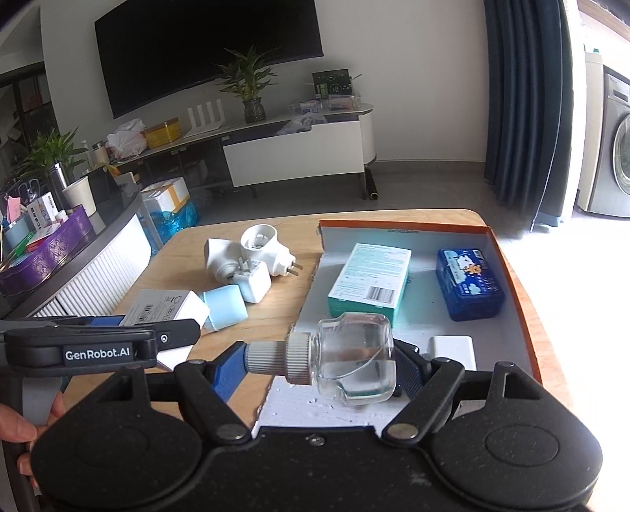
**Please tell me the depth of pixel column 275, row 193 as seen from the camera. I need it in centimeters.**
150.9 cm

**Please tell me the depth of the light blue cap seen at column 226, row 307 as seen from the camera. I need it in centimeters.**
29.2 cm

**Please tell me the depth of pixel column 459, row 330 as seen from the camera. I need it in centimeters.**
26.0 cm

**Please tell me the depth of the orange-rimmed tray seen at column 486, row 336 as seen from the camera. I need it in centimeters.**
24.7 cm

**Please tell me the depth of pixel column 222, row 217 as seen from the camera. I need it in centimeters.**
138.4 cm

**Please tell me the depth of the white block seen at column 451, row 348 as seen from the camera. I need it in centimeters.**
21.8 cm

